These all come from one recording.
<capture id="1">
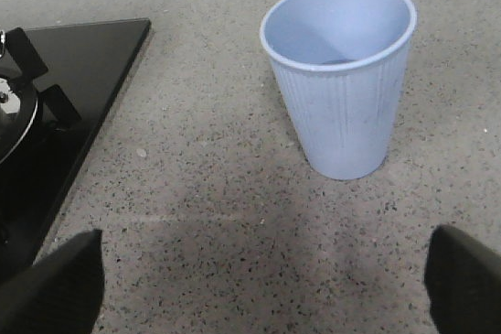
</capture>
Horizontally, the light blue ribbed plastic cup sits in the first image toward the right.
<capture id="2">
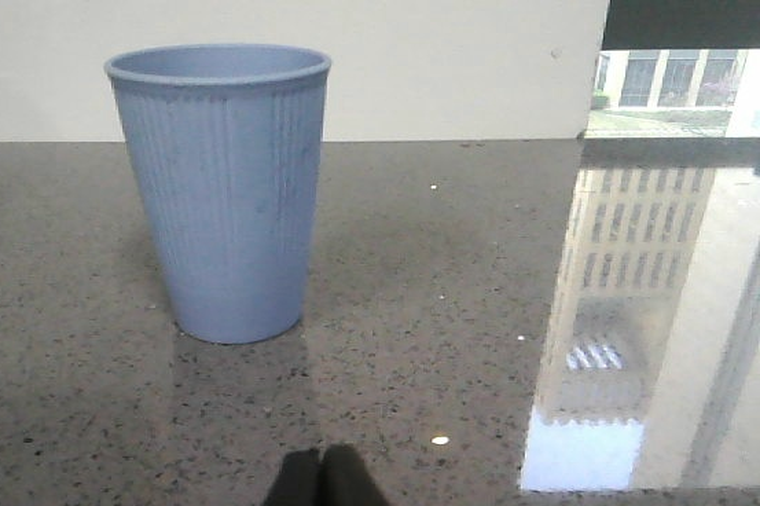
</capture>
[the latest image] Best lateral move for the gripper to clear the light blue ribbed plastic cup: right.
